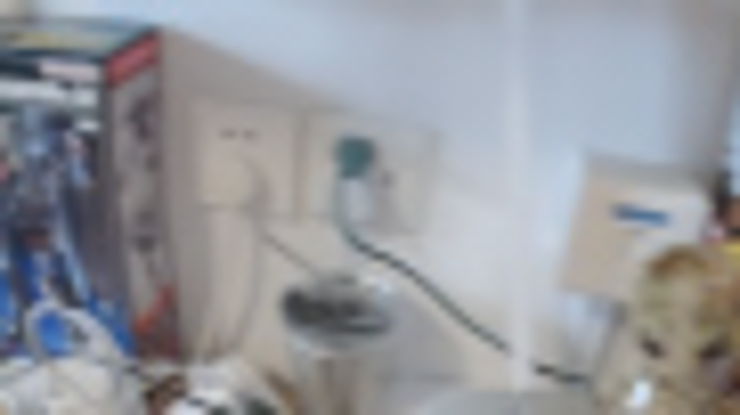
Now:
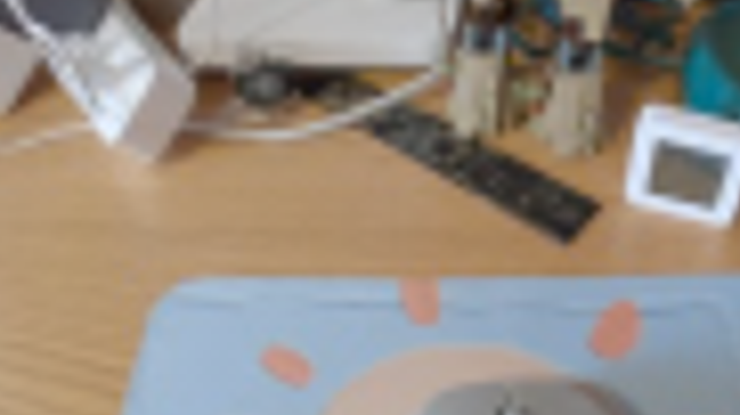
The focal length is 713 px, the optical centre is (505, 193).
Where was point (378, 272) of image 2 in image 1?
out of view
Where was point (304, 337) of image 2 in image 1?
out of view
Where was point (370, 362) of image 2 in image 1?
out of view
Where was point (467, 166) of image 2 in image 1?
out of view
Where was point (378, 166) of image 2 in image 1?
out of view
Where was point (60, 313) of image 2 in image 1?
out of view
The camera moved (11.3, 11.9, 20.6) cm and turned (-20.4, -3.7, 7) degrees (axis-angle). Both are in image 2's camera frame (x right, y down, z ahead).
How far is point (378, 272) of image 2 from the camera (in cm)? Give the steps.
In image 1: out of view, so can't triangulate
Estimated depth ≈ 25.8 cm
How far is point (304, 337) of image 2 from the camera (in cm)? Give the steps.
In image 1: out of view, so can't triangulate
Estimated depth ≈ 23.6 cm
